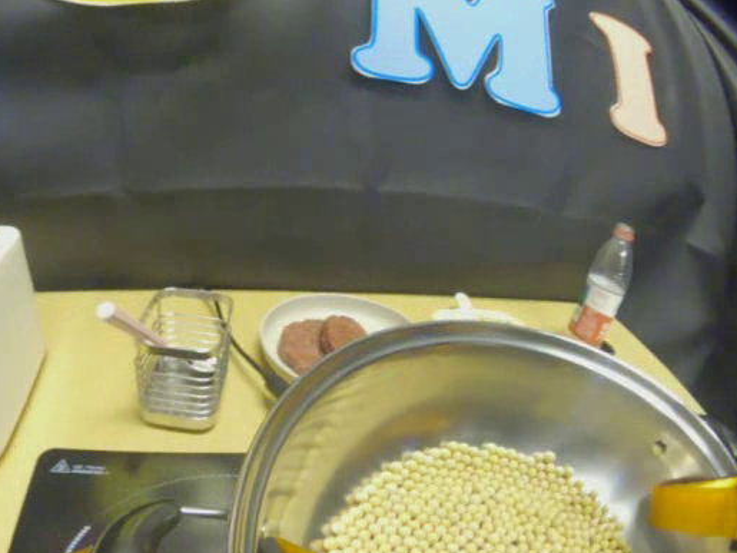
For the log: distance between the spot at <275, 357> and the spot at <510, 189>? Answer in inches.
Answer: It comes to 19.7 in.
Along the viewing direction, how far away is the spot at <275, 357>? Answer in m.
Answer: 0.484 m or so.
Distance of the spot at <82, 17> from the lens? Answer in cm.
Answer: It's 40.7 cm away.
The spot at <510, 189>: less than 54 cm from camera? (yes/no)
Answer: No.
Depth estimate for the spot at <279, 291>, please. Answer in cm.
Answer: It's roughly 67.7 cm from the lens.
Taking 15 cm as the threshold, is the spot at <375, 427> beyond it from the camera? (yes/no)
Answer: Yes.
